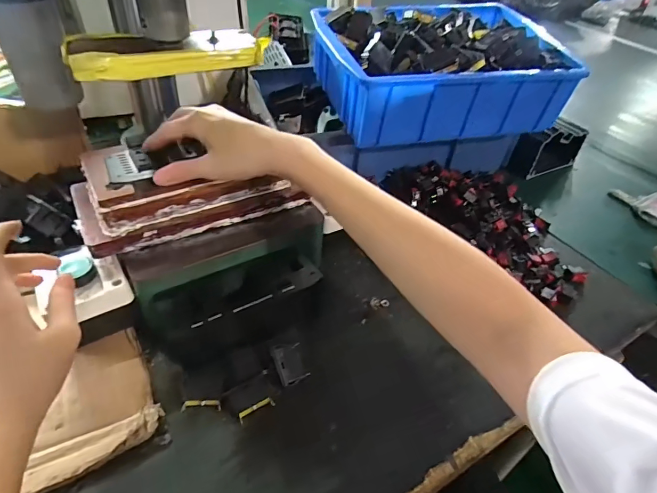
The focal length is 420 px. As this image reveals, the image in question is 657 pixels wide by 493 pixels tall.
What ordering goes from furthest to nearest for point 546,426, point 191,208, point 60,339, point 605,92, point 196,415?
point 605,92, point 191,208, point 196,415, point 60,339, point 546,426

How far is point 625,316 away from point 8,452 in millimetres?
559

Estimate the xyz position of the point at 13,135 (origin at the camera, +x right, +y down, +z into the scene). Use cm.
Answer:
(-34.5, -12.2, 46.2)

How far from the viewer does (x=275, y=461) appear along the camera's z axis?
1.035ft

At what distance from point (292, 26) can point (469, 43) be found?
0.395m

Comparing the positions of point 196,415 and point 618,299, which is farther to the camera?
point 618,299

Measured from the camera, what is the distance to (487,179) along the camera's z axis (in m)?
0.595

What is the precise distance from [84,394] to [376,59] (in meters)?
0.427

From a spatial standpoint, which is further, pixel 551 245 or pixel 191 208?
pixel 551 245

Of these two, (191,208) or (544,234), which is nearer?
(191,208)

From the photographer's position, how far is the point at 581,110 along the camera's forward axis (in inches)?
50.33

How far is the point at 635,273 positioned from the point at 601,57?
994 millimetres

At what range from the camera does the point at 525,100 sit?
486 mm

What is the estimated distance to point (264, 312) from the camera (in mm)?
380

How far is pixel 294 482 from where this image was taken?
308 millimetres

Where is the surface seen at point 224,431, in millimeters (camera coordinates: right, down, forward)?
(-81, 144, 325)

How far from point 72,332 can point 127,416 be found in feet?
0.292

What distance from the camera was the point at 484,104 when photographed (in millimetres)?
480

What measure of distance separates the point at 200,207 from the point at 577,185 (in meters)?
0.543

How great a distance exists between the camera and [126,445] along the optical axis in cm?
31.0

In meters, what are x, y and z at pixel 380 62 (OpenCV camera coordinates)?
(0.057, -0.202, 0.463)

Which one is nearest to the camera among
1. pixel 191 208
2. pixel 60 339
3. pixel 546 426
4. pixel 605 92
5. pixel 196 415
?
pixel 546 426

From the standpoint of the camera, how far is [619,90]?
3.791 feet
